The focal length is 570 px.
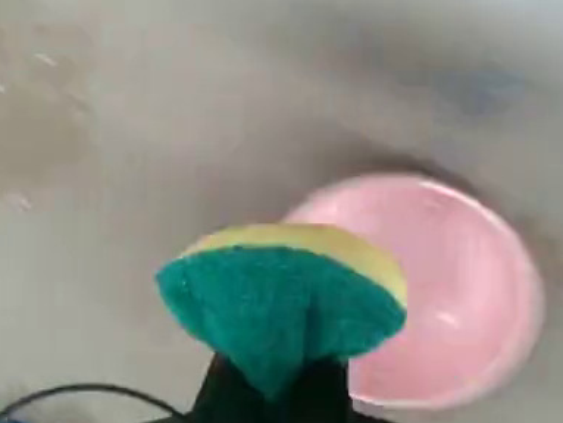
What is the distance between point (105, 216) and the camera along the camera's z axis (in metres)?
0.378

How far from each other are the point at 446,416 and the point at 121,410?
24.2 centimetres

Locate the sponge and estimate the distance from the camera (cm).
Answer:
(280, 312), 13.1 cm

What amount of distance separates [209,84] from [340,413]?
24.6 centimetres

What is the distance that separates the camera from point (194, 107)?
0.333 m

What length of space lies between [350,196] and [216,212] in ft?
0.304

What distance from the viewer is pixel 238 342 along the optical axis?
0.435ft

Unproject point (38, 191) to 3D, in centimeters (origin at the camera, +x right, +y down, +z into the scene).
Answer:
(-15.9, -1.3, 38.3)

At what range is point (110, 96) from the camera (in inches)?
13.51

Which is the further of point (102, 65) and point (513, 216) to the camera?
point (102, 65)

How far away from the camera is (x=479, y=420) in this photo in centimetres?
37.1

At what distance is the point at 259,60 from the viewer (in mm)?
313

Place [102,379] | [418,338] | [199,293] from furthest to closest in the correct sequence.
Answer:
[102,379] → [418,338] → [199,293]

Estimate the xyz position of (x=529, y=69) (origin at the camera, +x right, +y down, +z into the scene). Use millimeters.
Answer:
(127, -73, 281)

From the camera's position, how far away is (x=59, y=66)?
343 mm

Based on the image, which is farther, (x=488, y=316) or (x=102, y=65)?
(x=102, y=65)

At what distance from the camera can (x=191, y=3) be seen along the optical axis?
31.0 centimetres

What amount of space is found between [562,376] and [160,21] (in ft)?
1.051
